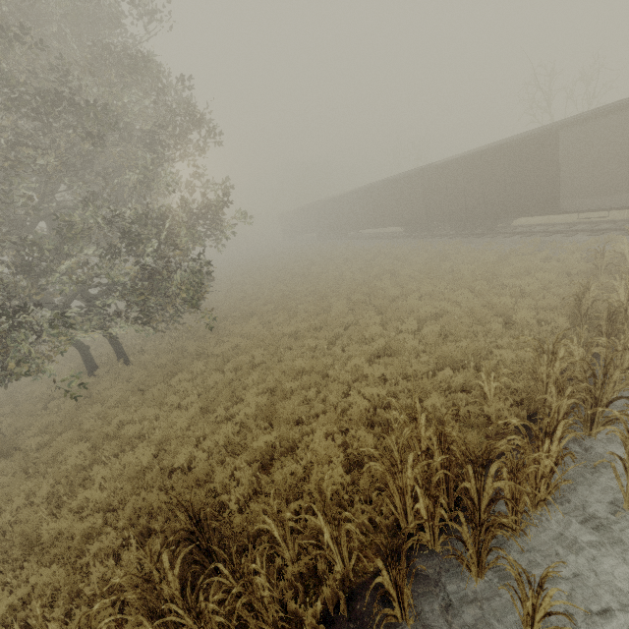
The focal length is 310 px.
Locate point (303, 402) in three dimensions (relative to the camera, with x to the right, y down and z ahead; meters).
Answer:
(-0.31, 2.39, 8.55)

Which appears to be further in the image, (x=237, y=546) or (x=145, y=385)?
(x=145, y=385)

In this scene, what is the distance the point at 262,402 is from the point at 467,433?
4.65 metres

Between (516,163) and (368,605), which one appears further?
(516,163)

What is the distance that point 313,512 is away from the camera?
5363 mm

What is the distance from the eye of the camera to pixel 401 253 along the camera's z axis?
21781 millimetres

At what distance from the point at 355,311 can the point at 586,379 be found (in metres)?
9.36

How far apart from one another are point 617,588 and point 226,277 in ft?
109

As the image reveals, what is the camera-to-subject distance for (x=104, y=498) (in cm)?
635

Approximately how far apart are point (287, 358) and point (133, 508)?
586cm

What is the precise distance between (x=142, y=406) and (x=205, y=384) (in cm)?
219

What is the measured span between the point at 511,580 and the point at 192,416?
7.67 m

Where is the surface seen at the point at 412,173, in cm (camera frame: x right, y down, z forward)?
(680, -981, 2188)

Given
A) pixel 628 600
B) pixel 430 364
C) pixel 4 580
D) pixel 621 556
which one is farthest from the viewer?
pixel 430 364

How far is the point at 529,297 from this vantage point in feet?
34.4

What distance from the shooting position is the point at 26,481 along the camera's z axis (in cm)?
785

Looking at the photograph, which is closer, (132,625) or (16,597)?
(132,625)

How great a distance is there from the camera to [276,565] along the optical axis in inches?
165

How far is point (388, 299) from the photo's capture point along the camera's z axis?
1399 centimetres

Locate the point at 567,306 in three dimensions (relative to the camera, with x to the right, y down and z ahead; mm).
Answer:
(6790, -224, 8438)

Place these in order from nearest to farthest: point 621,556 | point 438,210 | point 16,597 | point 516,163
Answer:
point 621,556
point 16,597
point 516,163
point 438,210

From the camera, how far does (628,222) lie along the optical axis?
14031 millimetres

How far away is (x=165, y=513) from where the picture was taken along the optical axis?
5.92 meters
